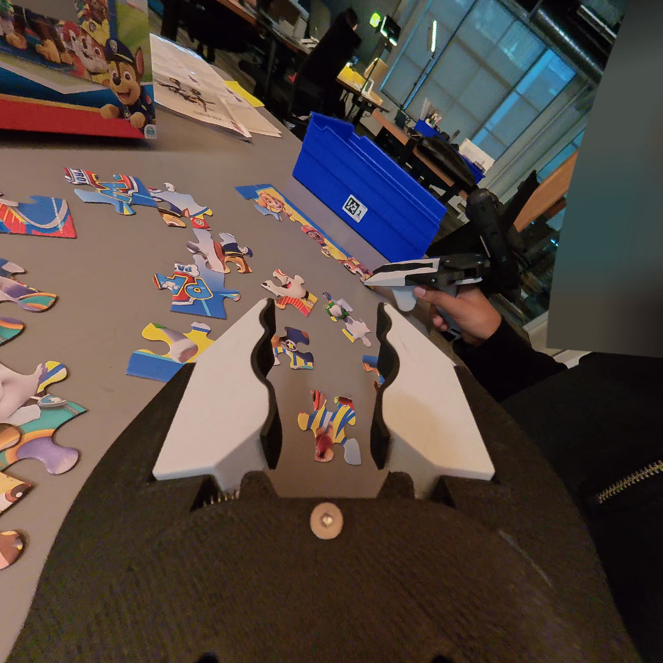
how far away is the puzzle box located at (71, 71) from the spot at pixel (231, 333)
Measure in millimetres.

Just about 313 mm.

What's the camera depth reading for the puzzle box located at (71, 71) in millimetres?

That's 236 mm.

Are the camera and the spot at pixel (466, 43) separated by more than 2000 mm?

yes

